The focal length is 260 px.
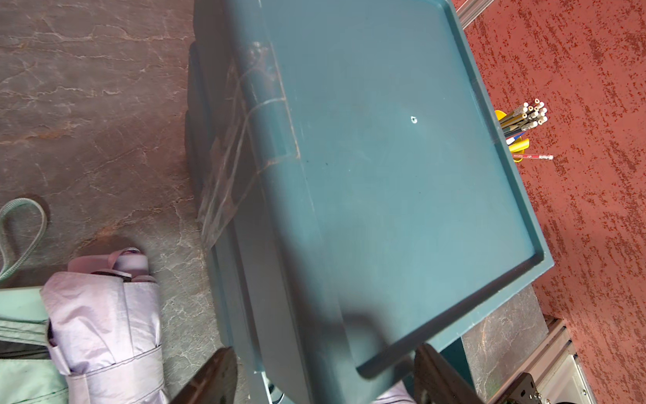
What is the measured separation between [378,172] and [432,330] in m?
0.069

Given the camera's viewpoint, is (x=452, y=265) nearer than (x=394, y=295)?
No

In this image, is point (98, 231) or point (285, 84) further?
point (98, 231)

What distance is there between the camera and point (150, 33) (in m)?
0.321

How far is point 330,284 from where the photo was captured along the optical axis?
0.092 metres

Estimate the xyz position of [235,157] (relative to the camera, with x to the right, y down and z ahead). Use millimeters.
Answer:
(-40, -19, 121)

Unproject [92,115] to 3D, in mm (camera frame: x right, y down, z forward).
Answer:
(-233, -81, 267)

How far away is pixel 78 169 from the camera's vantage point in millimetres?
249

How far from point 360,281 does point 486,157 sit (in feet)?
0.455

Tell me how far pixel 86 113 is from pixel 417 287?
340 mm

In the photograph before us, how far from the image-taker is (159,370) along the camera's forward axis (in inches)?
8.08

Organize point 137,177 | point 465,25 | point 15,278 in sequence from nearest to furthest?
point 15,278 < point 137,177 < point 465,25

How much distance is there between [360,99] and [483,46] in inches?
28.85

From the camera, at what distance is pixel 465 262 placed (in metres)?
0.138

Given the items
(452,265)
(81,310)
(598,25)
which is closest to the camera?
(452,265)

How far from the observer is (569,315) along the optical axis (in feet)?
1.915

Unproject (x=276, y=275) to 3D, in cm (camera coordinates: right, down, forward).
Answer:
(-1.7, 2.5, 9.6)

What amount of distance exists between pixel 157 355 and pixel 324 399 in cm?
18.9

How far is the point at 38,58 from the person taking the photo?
260mm

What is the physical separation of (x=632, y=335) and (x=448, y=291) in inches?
27.54

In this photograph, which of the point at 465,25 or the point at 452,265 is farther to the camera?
the point at 465,25

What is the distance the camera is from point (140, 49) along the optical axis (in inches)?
12.21

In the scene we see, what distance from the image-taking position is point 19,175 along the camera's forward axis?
228 mm
